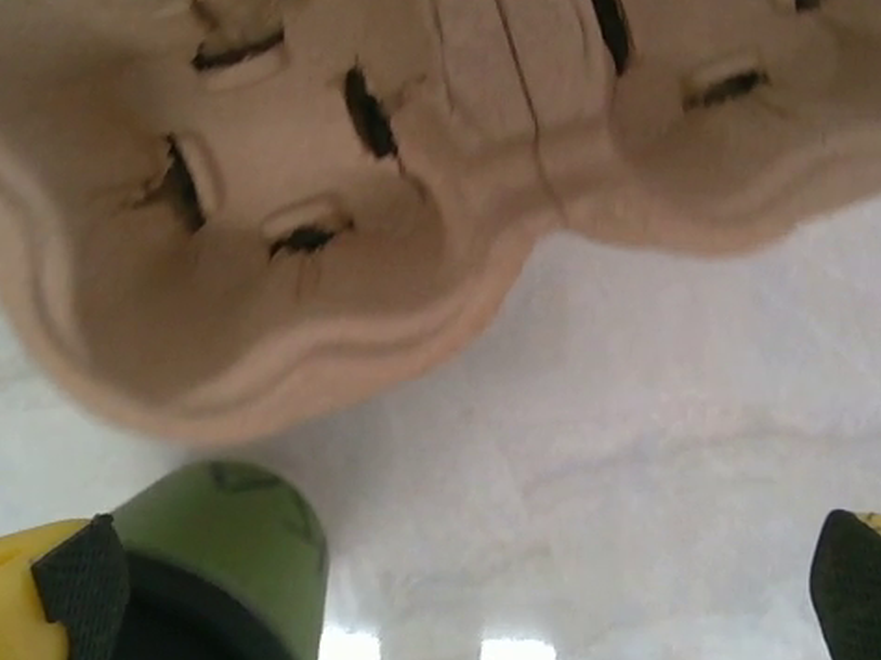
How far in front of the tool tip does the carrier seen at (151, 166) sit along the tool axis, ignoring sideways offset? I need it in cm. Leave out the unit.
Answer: 9.2
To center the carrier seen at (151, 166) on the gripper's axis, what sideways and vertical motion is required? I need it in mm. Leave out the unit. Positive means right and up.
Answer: -71, 22
